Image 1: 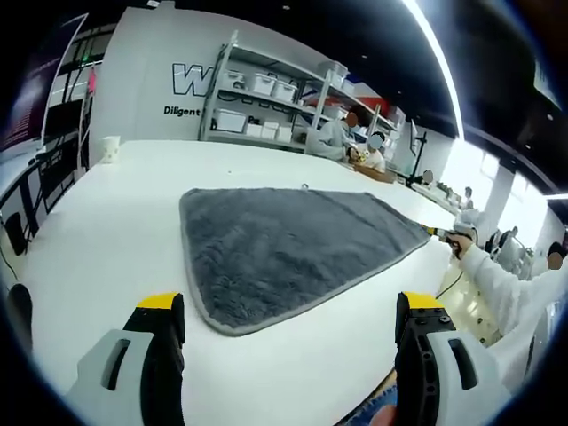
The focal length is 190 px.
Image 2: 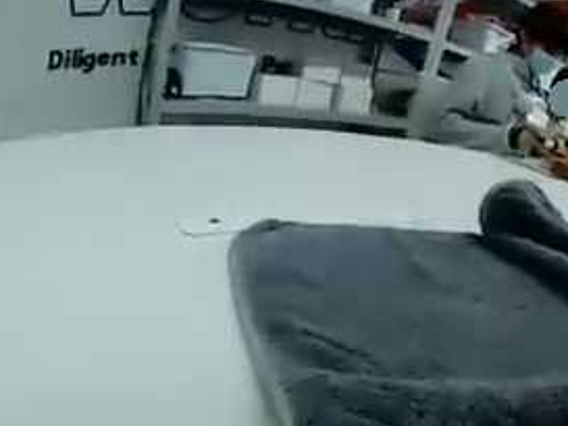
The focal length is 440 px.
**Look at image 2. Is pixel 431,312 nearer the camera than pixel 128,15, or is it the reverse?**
pixel 431,312

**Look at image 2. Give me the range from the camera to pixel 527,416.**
about 0.14 m

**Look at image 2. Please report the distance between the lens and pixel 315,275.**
about 0.27 m

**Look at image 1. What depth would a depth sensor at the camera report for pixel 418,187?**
about 2.70 m

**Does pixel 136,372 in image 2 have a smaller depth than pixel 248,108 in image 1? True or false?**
true

